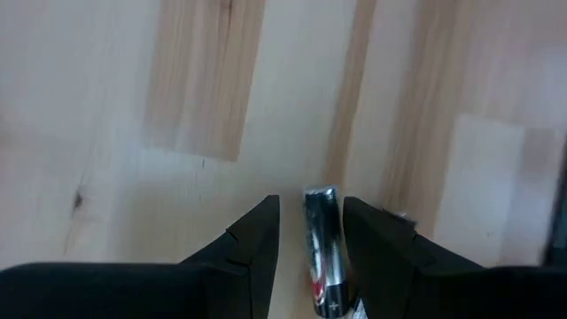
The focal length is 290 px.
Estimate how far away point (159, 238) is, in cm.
10.8
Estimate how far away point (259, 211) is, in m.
0.089
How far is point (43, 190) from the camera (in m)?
0.103
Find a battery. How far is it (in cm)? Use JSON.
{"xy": [322, 244], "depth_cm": 10.3}
